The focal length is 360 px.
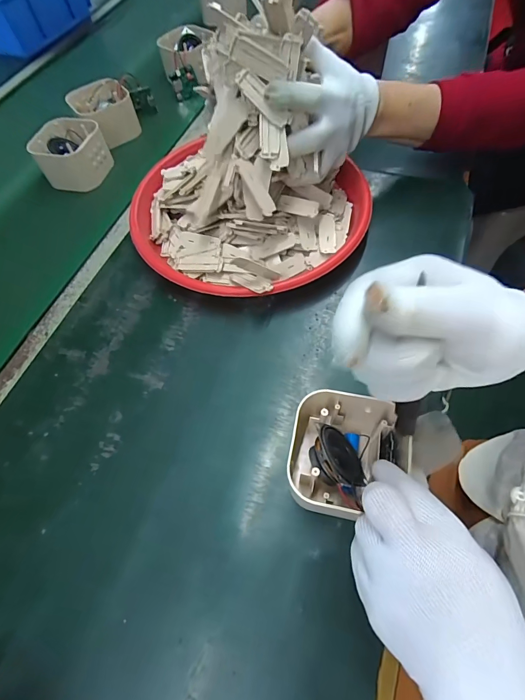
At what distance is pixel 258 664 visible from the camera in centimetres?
25.7

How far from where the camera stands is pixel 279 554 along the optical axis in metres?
0.289

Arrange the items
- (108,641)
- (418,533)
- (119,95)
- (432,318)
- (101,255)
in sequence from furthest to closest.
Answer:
(119,95) > (101,255) > (108,641) > (418,533) > (432,318)

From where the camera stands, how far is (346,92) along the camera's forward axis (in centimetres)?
35.5

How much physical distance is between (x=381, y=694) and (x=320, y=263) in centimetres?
36.7

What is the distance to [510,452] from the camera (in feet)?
1.265

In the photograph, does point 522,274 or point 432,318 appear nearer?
point 432,318

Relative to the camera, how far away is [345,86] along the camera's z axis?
0.358 metres

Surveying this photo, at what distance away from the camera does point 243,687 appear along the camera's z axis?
9.88 inches

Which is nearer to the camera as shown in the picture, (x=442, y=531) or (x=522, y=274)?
(x=442, y=531)

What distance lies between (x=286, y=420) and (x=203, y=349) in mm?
117

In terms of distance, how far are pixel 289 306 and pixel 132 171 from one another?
41.8 centimetres

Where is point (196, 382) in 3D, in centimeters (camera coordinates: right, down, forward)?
(-6.7, 3.3, 36.9)

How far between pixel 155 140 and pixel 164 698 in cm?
72.3

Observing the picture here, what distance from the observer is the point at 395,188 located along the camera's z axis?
1.640 ft

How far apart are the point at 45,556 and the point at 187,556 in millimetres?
117

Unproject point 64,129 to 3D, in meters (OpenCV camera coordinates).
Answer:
(-0.292, -0.324, 0.533)

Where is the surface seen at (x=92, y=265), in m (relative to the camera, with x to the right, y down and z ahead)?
(-0.216, -0.107, 0.459)

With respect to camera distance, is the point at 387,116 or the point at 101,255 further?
the point at 101,255

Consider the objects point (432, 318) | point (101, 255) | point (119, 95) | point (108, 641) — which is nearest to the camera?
point (432, 318)

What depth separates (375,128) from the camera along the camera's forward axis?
42.0 centimetres

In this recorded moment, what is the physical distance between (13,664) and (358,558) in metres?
0.264

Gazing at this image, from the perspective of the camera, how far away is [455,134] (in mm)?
435
